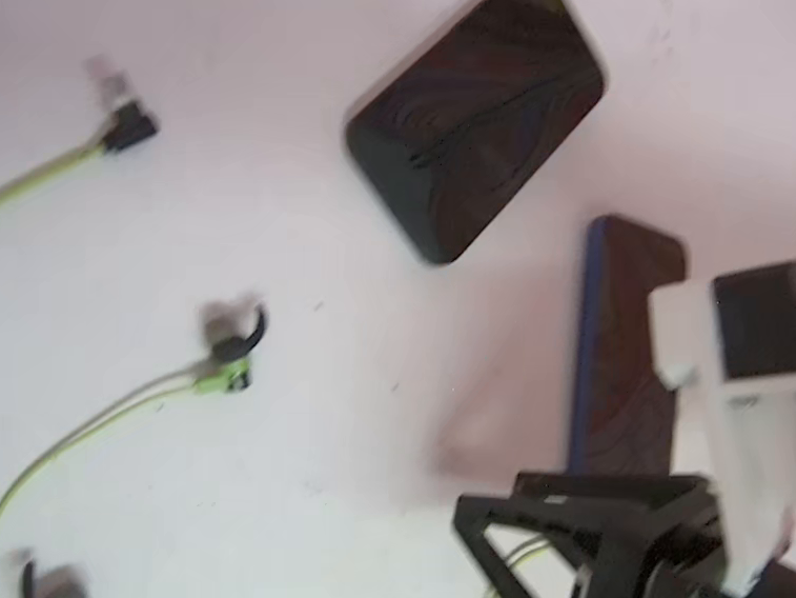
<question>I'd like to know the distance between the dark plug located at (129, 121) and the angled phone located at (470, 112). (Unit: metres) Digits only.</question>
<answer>0.150</answer>
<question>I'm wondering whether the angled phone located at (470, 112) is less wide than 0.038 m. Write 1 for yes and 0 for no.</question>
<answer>0</answer>
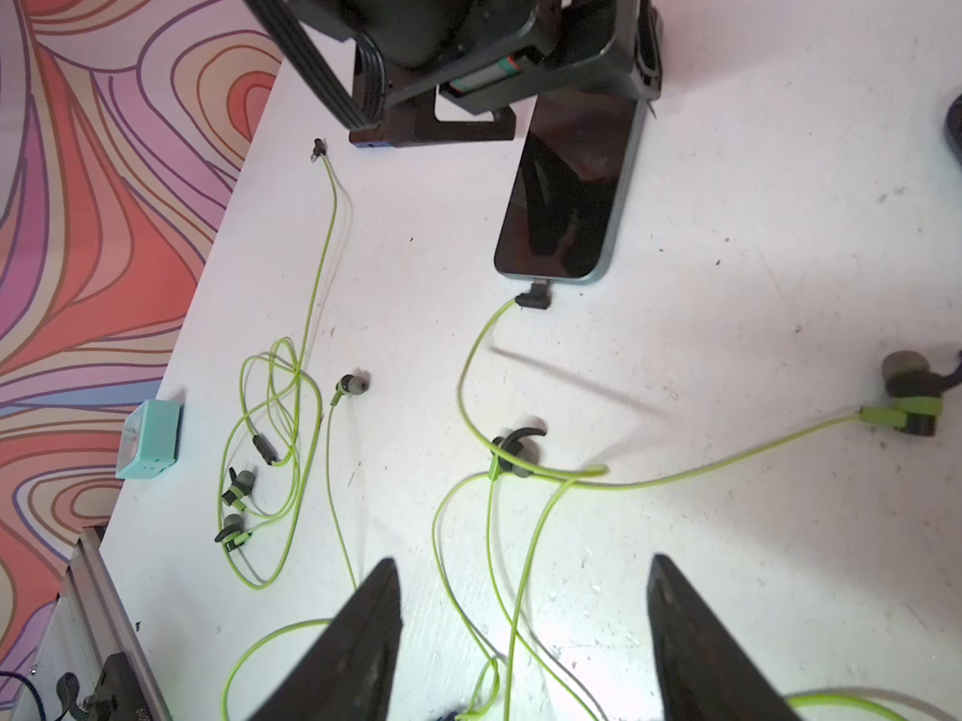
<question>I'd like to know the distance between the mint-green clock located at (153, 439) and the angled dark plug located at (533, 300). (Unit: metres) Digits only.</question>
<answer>0.424</answer>
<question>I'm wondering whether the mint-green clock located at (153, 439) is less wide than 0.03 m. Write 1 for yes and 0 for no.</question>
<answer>0</answer>
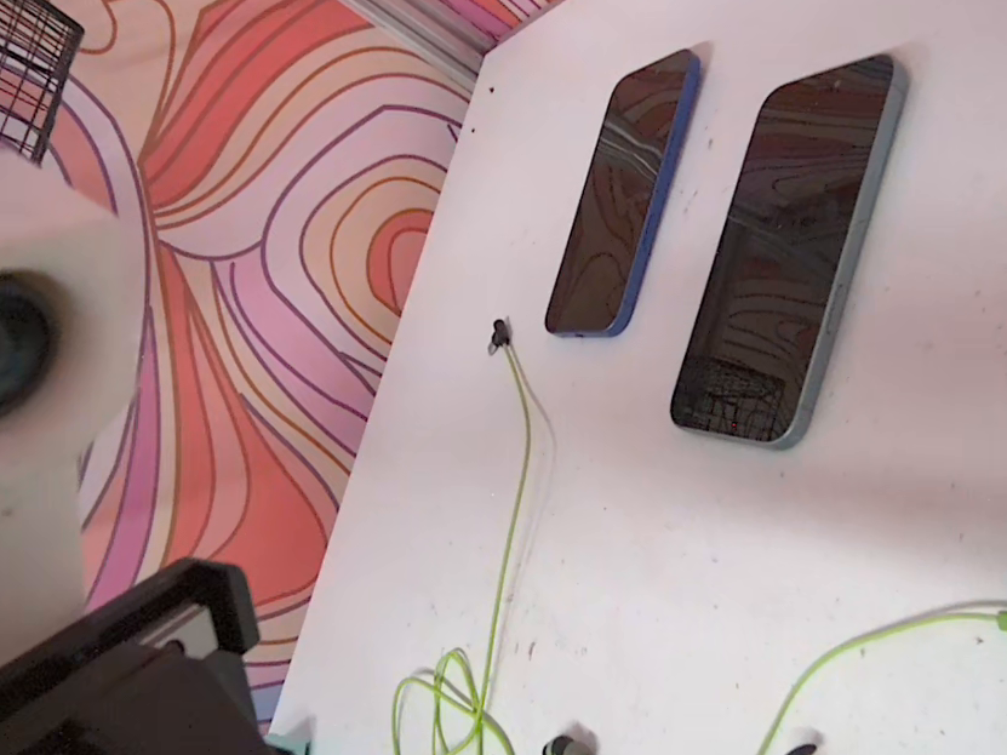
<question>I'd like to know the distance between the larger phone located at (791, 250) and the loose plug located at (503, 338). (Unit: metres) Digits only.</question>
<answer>0.228</answer>
